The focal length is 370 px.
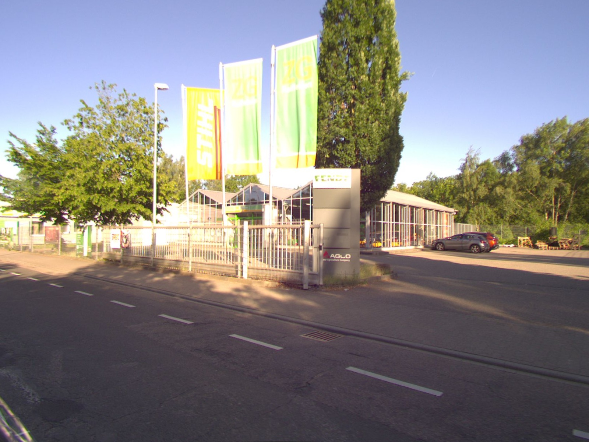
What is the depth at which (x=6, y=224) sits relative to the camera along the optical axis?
107ft

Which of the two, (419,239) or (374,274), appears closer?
(374,274)

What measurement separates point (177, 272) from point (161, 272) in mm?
610

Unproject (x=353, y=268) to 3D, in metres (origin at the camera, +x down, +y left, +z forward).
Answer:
(1.41, -1.81, 11.28)

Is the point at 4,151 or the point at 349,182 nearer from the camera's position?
the point at 349,182

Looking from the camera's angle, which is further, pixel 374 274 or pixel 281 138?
pixel 374 274

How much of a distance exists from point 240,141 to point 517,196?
5195 centimetres

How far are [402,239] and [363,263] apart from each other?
62.3ft

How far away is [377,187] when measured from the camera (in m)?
13.2

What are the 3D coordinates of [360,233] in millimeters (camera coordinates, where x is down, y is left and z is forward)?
(386, -2077, 11636)

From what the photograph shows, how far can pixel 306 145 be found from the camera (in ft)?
34.0

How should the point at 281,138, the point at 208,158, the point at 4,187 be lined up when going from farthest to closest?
the point at 4,187, the point at 208,158, the point at 281,138

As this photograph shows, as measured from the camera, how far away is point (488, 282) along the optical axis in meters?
11.0

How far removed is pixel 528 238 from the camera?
4459 centimetres

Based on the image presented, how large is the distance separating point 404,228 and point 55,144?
973 inches

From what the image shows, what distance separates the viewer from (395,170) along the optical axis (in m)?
12.2

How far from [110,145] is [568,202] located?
54.4m

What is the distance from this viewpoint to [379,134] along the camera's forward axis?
11.5 m

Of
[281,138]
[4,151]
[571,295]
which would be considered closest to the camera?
[571,295]

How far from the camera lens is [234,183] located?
77961 mm

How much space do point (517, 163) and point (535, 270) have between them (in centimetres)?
4182

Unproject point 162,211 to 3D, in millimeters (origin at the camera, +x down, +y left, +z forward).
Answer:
(-477, 6855, 18805)

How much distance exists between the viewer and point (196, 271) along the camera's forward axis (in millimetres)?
11586
